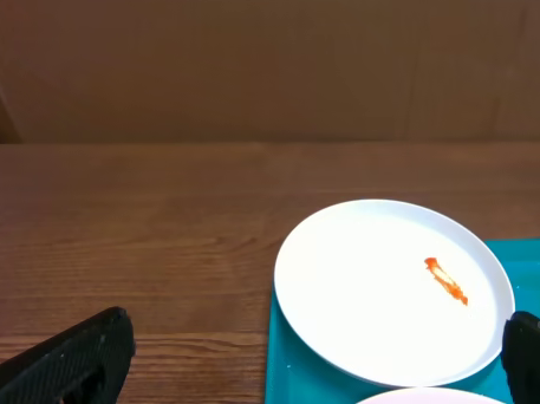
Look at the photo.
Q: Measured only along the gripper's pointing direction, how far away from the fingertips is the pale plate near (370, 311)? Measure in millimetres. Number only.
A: 163
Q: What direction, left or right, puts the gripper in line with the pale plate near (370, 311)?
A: right
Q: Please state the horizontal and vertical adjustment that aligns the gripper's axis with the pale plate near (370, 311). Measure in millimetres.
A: right: 42 / down: 148
